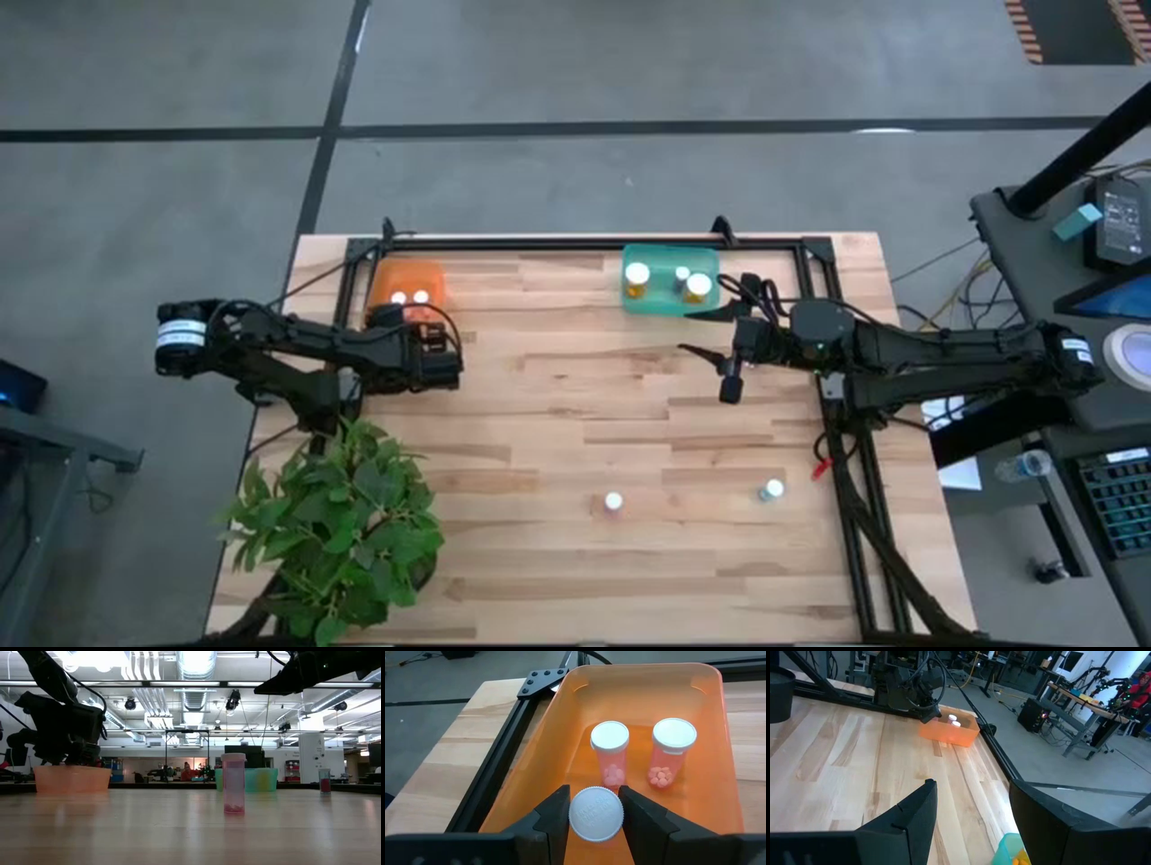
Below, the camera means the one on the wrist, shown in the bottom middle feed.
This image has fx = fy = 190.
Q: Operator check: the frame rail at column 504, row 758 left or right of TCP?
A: Looks like left.
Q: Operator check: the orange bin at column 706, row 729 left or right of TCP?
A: Looks like right.
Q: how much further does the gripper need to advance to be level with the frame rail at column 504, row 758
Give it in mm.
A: That'd be 104mm.
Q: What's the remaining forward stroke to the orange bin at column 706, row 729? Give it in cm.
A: 5.0cm from the fingertips.
